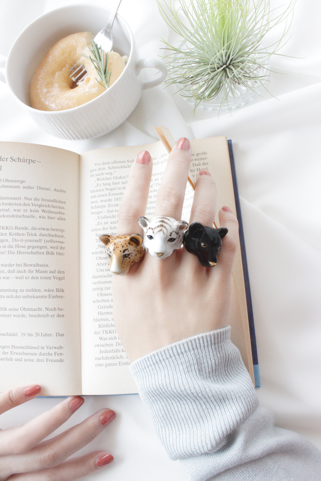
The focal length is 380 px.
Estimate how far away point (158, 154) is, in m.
0.345
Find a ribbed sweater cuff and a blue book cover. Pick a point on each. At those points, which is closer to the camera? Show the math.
Ribbed sweater cuff: at (196, 392), depth ≈ 25.2 cm
Blue book cover: at (244, 269), depth ≈ 32.6 cm
Compare the depths: 25.2 < 32.6
Closer to the camera: ribbed sweater cuff
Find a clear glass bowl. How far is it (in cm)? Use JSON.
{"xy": [233, 91], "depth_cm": 33.6}
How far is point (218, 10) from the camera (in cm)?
30.3
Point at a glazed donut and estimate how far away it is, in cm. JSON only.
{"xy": [59, 74], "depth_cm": 33.1}
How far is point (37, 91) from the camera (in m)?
0.326
